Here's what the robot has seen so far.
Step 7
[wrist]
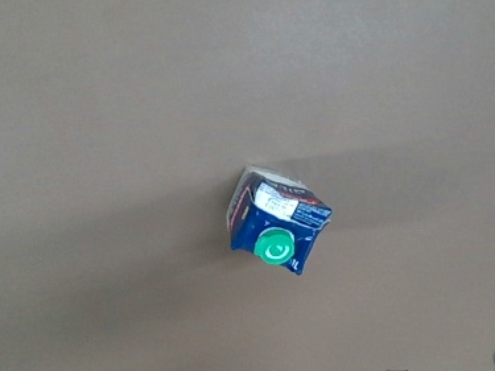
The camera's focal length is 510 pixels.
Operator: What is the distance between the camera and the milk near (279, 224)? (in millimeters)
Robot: That's 439 mm.
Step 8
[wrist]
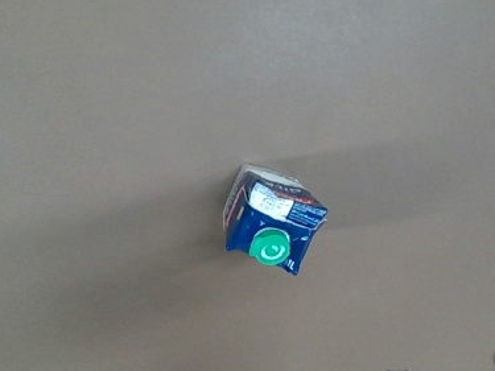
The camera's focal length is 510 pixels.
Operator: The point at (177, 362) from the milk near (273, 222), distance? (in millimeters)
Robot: I'd say 338 mm.
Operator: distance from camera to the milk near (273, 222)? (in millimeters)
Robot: It's about 434 mm away.
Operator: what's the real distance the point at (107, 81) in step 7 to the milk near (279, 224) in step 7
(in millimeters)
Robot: About 312 mm.
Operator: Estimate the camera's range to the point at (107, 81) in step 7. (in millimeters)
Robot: About 622 mm.
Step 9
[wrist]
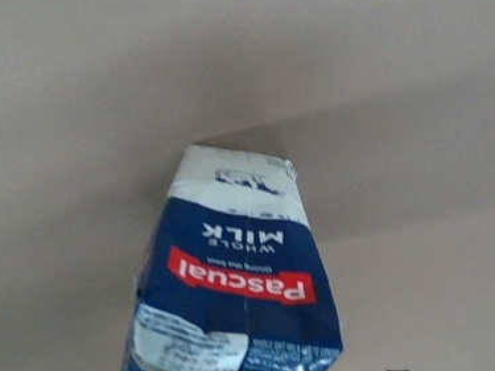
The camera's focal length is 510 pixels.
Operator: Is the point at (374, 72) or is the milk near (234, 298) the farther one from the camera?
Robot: the point at (374, 72)
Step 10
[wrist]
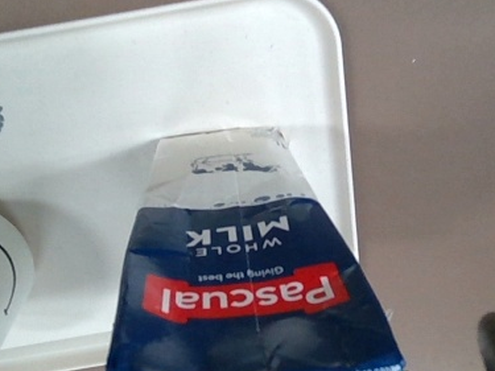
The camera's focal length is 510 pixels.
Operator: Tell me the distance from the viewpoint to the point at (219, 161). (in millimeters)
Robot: It's 240 mm away.
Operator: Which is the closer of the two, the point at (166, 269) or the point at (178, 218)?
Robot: Should be the point at (166, 269).
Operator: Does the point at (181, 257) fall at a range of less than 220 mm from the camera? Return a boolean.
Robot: true
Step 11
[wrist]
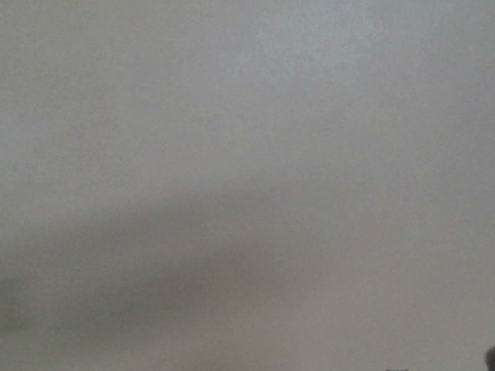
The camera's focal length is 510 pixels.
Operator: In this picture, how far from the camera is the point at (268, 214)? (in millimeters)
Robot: The camera is 664 mm from the point at (268, 214).
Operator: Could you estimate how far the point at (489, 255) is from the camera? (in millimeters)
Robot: About 665 mm.
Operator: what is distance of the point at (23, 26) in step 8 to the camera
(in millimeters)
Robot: It's about 608 mm away.
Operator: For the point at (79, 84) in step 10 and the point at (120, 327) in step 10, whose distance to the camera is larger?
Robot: The point at (79, 84) in step 10 sits farther back.
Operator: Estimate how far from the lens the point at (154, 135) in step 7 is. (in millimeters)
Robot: 632 mm, roughly.
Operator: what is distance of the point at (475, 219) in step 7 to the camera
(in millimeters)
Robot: I'd say 641 mm.
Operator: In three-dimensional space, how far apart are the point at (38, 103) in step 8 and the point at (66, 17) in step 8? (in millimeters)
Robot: Somewhere around 107 mm.
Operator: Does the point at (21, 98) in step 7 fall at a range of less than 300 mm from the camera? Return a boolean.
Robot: false
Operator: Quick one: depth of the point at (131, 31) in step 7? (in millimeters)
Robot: The camera is 613 mm from the point at (131, 31) in step 7.
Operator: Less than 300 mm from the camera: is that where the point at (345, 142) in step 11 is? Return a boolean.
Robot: false
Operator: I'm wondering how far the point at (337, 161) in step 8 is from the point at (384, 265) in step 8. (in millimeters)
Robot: That's roughly 150 mm.
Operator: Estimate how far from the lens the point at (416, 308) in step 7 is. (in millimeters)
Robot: It's about 662 mm away.
